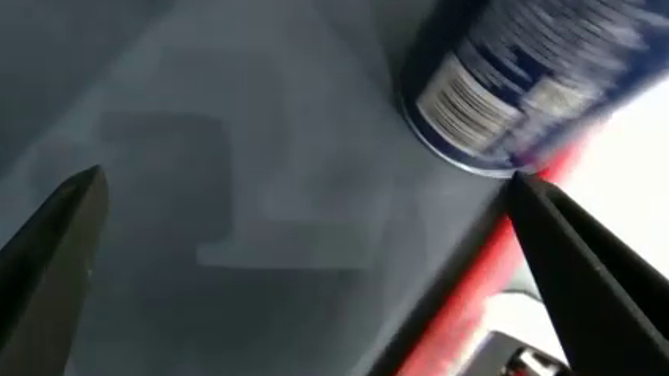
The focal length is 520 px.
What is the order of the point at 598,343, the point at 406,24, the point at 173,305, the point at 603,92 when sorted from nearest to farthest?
the point at 598,343 < the point at 603,92 < the point at 173,305 < the point at 406,24

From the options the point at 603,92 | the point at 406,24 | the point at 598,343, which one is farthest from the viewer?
the point at 406,24

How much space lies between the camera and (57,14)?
0.19 meters

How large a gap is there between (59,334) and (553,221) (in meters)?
0.10

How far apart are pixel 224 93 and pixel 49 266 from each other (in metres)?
0.11

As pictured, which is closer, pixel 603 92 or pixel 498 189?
pixel 603 92

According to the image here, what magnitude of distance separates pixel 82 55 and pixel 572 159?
182 millimetres

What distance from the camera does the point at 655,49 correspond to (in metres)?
0.12

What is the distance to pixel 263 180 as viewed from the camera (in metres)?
0.18

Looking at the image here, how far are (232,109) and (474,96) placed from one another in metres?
0.08

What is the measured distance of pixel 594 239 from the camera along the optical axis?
109mm

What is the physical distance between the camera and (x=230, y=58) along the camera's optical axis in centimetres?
19.1

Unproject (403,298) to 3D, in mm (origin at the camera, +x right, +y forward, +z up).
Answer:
(22, 171, -36)

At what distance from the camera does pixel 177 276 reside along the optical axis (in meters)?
0.17

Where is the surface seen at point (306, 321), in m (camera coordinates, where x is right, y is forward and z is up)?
(-0.010, 0.165, -0.043)

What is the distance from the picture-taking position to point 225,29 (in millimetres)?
194

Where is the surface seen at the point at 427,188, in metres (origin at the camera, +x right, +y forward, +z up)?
(0.031, 0.184, 0.000)

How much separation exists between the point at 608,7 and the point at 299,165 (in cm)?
10.2

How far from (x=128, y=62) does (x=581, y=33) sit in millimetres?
146

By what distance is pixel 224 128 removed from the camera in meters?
0.18

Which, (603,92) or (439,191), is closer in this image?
(603,92)

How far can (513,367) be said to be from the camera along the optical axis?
0.98m

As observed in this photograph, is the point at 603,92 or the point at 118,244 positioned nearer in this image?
the point at 603,92
